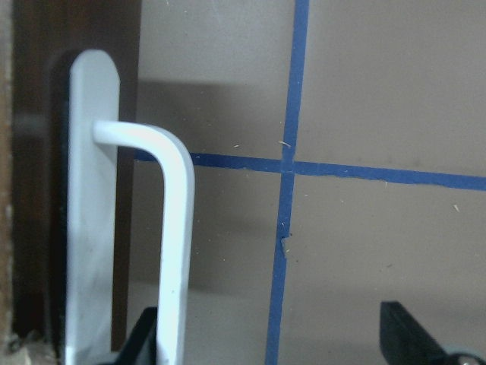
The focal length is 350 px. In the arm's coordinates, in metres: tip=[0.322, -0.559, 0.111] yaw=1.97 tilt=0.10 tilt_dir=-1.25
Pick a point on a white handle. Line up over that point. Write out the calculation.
White handle: at (95, 136)
Where the gripper would land: (275, 246)
Gap right in the image ≈ -0.062 m
Gap up in the image ≈ 0.079 m
Image right, in the arm's axes = (cos(yaw), sin(yaw)) = (cos(1.97), sin(1.97)) = (-0.389, 0.921)
Image up, in the arm's axes = (-sin(yaw), cos(yaw)) = (-0.921, -0.389)
Move = gap right * image right + gap up * image up = -0.062 * (-0.389, 0.921) + 0.079 * (-0.921, -0.389) = (-0.049, -0.088) m
Target = tip + move = (0.322, -0.559) + (-0.049, -0.088) = (0.273, -0.647) m
Distance to move = sqrt((-0.049)^2 + (-0.088)^2) = 0.101 m
Lined up already (within 0.02 m)? 0.101 >= 0.02, so no
